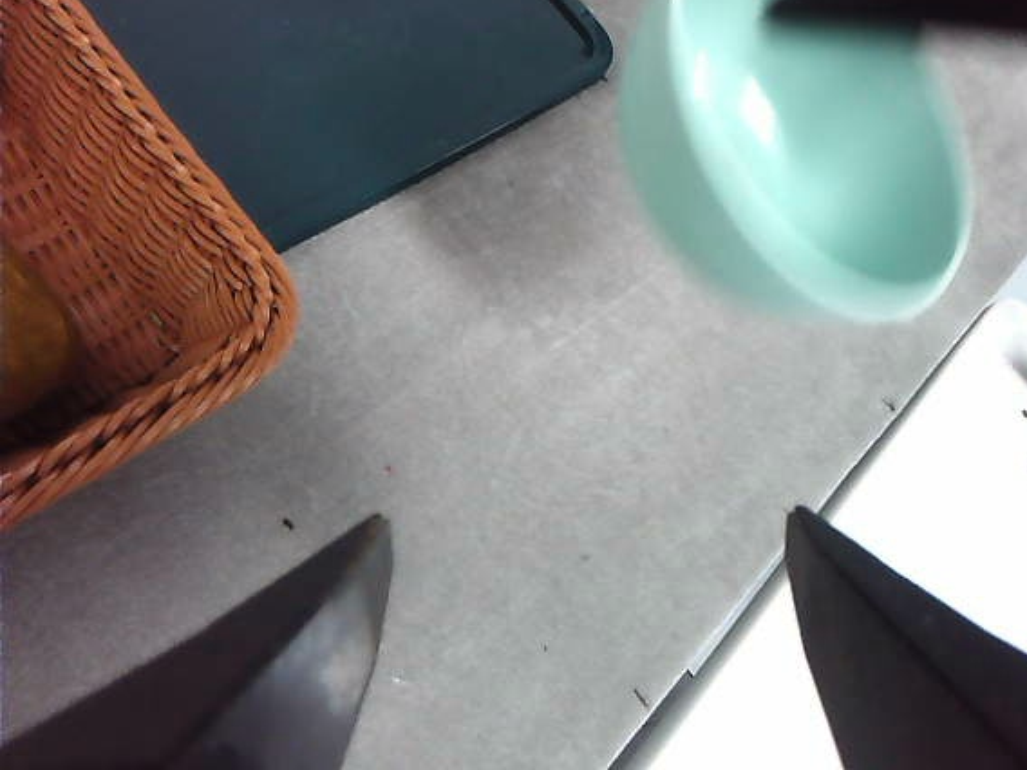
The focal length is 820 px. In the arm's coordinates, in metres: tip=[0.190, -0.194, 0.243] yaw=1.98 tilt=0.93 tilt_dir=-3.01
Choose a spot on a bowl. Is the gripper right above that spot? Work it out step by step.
Bowl: at (812, 138)
Where the gripper would land: (393, 699)
Gap right in the picture ≈ 0.118 m
Gap up in the picture ≈ 0.190 m
Picture right, in the arm's axes = (cos(yaw), sin(yaw)) = (cos(1.98), sin(1.98)) = (-0.398, 0.917)
Picture up, in the arm's axes = (-sin(yaw), cos(yaw)) = (-0.917, -0.398)
Move = gap right × picture right + gap up × picture up = 0.118 × (-0.398, 0.917) + 0.190 × (-0.917, -0.398) = (-0.221, 0.033) m
Target = tip + move = (0.190, -0.194) + (-0.221, 0.033) = (-0.031, -0.161) m
Length of the move = √((-0.221)² + 0.033²) = 0.223 m
Lined up (within 0.02 m)? 0.223 ≥ 0.02, so no
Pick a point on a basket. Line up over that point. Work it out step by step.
Basket: at (127, 246)
Where the gripper would land: (393, 699)
Gap right in the picture ≈ -0.121 m
Gap up in the picture ≈ 0.150 m
Picture right, in the arm's axes = (cos(yaw), sin(yaw)) = (cos(1.98), sin(1.98)) = (-0.398, 0.917)
Picture up, in the arm's axes = (-sin(yaw), cos(yaw)) = (-0.917, -0.398)
Move = gap right × picture right + gap up × picture up = -0.121 × (-0.398, 0.917) + 0.150 × (-0.917, -0.398) = (-0.089, -0.171) m
Target = tip + move = (0.190, -0.194) + (-0.089, -0.171) = (0.101, -0.365) m
Length of the move = √((-0.089)² + (-0.171)²) = 0.193 m
Already lined up (within 0.02 m)? 0.193 ≥ 0.02, so no
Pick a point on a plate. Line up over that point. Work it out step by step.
Plate: at (326, 49)
Where the gripper would land: (393, 699)
Gap right in the picture ≈ -0.070 m
Gap up in the picture ≈ 0.289 m
Picture right, in the arm's axes = (cos(yaw), sin(yaw)) = (cos(1.98), sin(1.98)) = (-0.398, 0.917)
Picture up, in the arm's axes = (-sin(yaw), cos(yaw)) = (-0.917, -0.398)
Move = gap right × picture right + gap up × picture up = -0.070 × (-0.398, 0.917) + 0.289 × (-0.917, -0.398) = (-0.237, -0.179) m
Target = tip + move = (0.190, -0.194) + (-0.237, -0.179) = (-0.047, -0.373) m
Length of the move = √((-0.237)² + (-0.179)²) = 0.297 m
Already lined up (within 0.02 m)? 0.297 ≥ 0.02, so no
